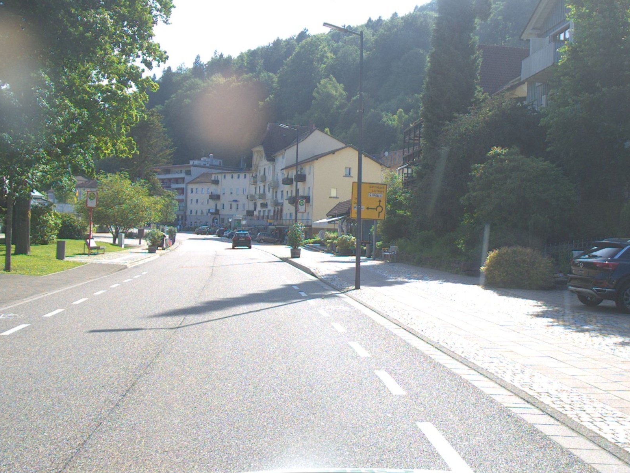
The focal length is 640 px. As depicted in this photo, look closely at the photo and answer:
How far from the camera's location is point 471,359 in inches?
315

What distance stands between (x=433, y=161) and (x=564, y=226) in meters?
8.97

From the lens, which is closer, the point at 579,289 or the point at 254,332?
the point at 254,332

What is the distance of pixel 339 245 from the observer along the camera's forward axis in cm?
4493

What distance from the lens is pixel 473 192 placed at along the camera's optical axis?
80.9 ft

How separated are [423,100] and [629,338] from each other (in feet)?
93.8

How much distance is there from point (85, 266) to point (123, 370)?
19.6 m

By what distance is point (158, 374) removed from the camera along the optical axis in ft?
23.0

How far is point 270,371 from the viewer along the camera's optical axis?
7.19 m

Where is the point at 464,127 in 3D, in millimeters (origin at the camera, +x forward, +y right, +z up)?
(28716, 6782, 4732)

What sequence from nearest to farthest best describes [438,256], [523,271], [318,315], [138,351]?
1. [138,351]
2. [318,315]
3. [523,271]
4. [438,256]

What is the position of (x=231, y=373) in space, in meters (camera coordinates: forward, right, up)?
(7.10, -0.93, -1.44)

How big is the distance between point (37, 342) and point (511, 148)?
24.3m

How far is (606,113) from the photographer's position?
2409 centimetres

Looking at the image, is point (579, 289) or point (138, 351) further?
point (579, 289)

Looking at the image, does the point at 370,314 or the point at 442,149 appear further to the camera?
the point at 442,149

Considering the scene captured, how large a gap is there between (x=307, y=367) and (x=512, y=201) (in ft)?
57.8

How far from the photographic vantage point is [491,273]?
19140 millimetres

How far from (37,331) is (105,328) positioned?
1006mm

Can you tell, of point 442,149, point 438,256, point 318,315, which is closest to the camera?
point 318,315

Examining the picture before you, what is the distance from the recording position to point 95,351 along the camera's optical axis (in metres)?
8.36

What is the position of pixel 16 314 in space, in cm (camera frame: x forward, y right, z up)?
(1205, -558, -139)

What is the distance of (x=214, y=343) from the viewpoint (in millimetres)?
9031
